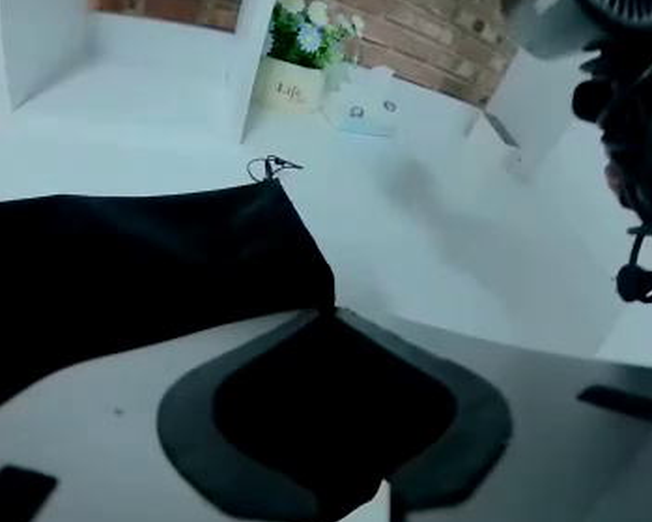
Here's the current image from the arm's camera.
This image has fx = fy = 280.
1. Is the distance from the camera to the point at column 509, row 326 smaller than the distance from the camera to the point at column 226, row 68?
(A) Yes (B) No
(A) Yes
2. Give the depth of the point at column 535, row 302 relative to the camera.
(A) 21.7 centimeters (B) 34.0 centimeters
(B) 34.0 centimeters
3. Can you tell how far the point at column 109, row 79 is from the camera?
(A) 53.5 centimeters (B) 27.7 centimeters (C) 14.3 centimeters (D) 7.4 centimeters
(B) 27.7 centimeters
4. Check whether the distance from the camera to the point at column 447, row 101 exceeds 100 centimeters.
(A) No (B) Yes
(A) No
5. Give me the range from the camera to the point at column 572, row 135.
(A) 48.8 centimeters (B) 29.2 centimeters
(A) 48.8 centimeters
6. Compute the norm of the vector from the point at column 154, row 43 to the point at column 509, row 326.
(A) 42.2 centimeters (B) 64.1 centimeters
(B) 64.1 centimeters
